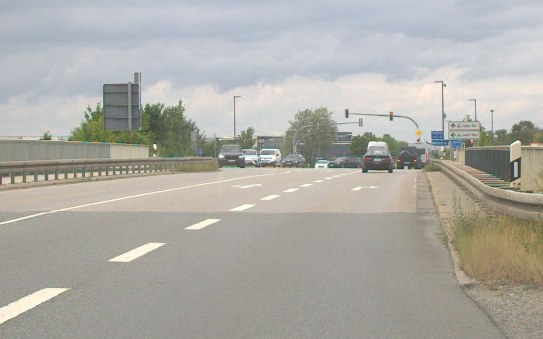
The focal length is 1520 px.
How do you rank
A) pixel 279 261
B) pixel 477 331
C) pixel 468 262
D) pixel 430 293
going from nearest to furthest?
pixel 477 331 < pixel 430 293 < pixel 468 262 < pixel 279 261

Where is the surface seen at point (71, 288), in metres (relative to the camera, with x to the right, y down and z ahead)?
(-1.85, 1.10, 14.07)

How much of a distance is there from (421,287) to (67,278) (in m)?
3.50

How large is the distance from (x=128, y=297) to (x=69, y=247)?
575 centimetres

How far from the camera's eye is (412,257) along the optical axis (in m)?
18.1

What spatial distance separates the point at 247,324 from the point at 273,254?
6571mm

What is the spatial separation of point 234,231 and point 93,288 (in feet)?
27.5

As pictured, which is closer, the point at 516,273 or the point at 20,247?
the point at 516,273

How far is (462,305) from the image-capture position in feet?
43.4

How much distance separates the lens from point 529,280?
14.4 metres

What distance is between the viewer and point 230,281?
15.0 metres

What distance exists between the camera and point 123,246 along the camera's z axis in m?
19.2

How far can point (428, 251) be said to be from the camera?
1888 centimetres

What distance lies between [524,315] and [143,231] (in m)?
10.2

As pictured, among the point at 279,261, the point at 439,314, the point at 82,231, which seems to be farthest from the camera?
the point at 82,231

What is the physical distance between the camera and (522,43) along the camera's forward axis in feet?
55.4

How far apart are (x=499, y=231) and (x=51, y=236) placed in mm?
6990

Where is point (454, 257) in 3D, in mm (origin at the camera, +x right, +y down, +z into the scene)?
(2138, 1020, 17885)

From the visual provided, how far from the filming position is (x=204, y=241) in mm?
20489

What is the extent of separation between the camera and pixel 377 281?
1508 centimetres

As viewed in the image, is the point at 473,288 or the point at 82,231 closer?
the point at 473,288

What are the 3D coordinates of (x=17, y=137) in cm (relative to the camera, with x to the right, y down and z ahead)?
(-881, -111, 5253)
